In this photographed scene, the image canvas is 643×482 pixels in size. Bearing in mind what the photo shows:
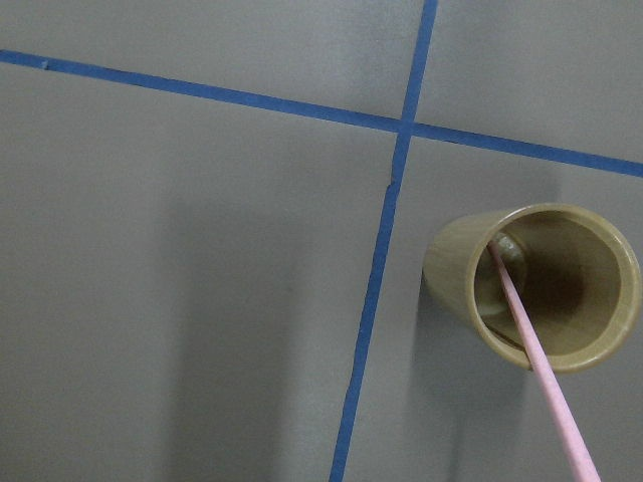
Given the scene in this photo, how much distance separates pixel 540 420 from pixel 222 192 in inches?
11.67

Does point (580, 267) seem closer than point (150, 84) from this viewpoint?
Yes

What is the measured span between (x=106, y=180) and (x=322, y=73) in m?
0.19

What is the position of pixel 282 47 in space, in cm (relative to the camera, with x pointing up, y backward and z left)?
(14.8, -35.8, 3.1)

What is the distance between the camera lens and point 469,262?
8.91 inches

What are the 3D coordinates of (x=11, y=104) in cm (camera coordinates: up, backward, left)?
(10.7, -36.8, 24.8)

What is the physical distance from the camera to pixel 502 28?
0.35 m

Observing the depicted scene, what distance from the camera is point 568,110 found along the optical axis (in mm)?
347

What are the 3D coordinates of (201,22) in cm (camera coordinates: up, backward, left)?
(16.9, -36.1, 9.4)

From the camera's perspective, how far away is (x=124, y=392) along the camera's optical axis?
1.192 ft

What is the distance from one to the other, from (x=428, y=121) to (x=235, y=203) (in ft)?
0.53

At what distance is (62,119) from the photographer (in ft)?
1.20

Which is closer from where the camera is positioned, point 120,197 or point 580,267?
point 580,267

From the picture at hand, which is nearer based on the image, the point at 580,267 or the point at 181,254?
the point at 580,267

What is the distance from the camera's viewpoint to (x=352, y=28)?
35.6 centimetres

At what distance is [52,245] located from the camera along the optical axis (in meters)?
0.37

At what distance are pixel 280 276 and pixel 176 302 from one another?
8.4 centimetres

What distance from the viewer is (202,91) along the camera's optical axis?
361mm

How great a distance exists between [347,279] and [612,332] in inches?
7.06

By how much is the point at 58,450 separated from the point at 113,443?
4.5 cm

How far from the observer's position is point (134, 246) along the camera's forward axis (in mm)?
363
